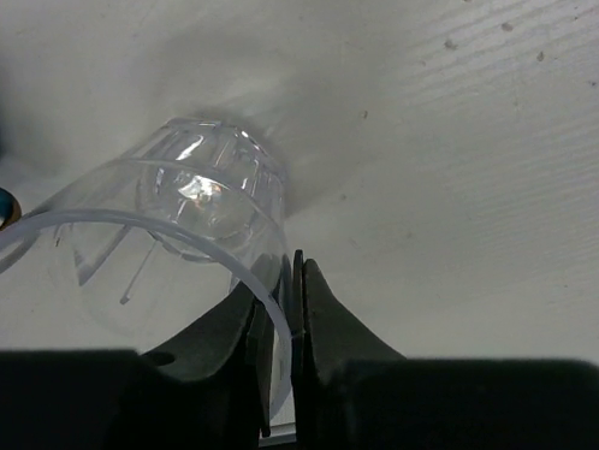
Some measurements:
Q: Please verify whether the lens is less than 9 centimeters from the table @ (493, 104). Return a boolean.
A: False
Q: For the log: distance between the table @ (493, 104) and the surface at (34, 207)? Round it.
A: Close to 20 centimeters.
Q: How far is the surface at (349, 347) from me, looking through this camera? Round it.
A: The camera is 8 centimeters from the surface at (349, 347).
